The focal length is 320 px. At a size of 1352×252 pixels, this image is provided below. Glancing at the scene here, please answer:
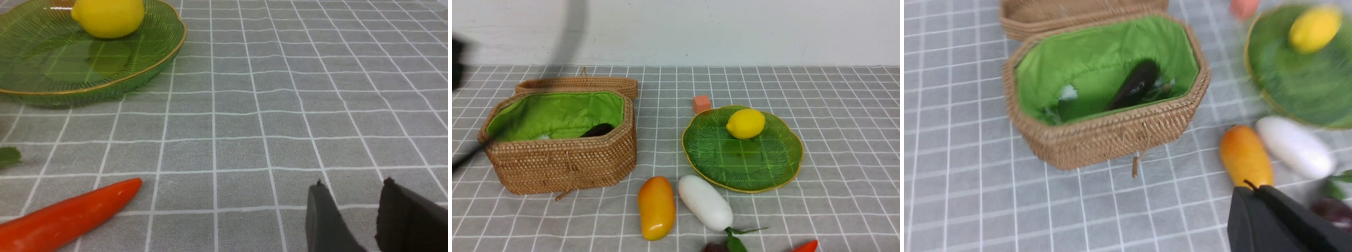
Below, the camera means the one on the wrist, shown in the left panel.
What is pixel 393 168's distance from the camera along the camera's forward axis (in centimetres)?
28.1

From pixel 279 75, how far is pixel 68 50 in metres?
0.271

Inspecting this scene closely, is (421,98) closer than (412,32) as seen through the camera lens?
Yes

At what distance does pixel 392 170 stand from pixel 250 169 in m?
0.125

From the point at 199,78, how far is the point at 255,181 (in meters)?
0.160

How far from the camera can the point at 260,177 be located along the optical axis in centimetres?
26.9

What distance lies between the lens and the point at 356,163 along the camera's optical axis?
0.931 ft

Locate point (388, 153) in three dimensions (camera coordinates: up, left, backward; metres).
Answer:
(-0.020, -0.145, -0.294)

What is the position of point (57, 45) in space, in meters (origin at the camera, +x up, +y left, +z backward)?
(0.112, 0.226, -0.415)

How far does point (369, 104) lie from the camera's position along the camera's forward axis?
346 mm

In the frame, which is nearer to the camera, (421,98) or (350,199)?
(350,199)

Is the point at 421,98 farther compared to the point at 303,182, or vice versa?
the point at 421,98

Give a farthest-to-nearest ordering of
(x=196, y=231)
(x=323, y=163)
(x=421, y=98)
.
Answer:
(x=421, y=98)
(x=323, y=163)
(x=196, y=231)

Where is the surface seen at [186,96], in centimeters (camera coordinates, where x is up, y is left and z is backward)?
(3.9, 4.9, -34.8)

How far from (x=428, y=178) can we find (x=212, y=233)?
0.190m

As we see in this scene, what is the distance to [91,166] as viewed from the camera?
27.2cm

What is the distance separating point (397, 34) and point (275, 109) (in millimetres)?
265

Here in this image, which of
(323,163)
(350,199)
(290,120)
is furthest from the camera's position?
(290,120)

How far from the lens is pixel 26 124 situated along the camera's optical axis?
0.308 m

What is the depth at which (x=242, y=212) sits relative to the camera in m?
0.243

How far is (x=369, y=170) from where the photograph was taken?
0.278 m

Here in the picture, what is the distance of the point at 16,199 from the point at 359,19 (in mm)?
503

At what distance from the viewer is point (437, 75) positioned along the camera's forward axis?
1.285 feet
